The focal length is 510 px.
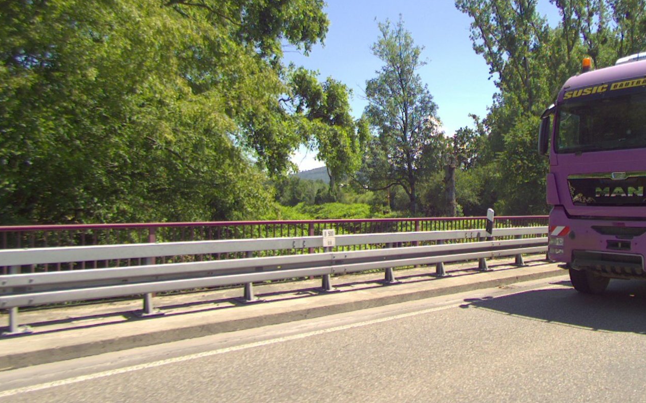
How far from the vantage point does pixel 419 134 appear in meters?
58.0

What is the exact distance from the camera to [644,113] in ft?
28.3

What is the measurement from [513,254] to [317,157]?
610 cm

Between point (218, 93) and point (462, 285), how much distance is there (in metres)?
8.04

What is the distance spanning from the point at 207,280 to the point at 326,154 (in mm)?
9091

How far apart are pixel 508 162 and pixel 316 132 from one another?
41.1 m

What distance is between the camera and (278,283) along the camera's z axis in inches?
324

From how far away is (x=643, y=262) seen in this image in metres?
6.74

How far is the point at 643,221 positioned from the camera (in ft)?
22.2

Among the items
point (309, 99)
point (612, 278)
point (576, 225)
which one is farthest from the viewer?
point (309, 99)

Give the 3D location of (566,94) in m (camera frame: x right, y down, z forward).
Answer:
(3.94, -1.66, 7.94)

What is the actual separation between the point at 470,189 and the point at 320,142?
6239cm

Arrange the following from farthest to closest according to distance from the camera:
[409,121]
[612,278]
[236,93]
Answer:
[409,121] → [236,93] → [612,278]

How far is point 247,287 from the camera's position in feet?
25.9

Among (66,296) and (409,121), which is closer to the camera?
(66,296)

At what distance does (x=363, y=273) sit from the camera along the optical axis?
9.29 meters

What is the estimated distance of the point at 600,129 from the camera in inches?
342

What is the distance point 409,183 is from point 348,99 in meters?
43.2

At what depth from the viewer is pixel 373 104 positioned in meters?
58.4

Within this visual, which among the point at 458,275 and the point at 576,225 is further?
the point at 458,275

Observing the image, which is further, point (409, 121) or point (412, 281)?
point (409, 121)

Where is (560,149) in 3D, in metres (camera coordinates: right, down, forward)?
(3.81, -0.81, 7.88)

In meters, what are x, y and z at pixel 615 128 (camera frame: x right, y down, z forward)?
(5.00, -1.21, 8.33)
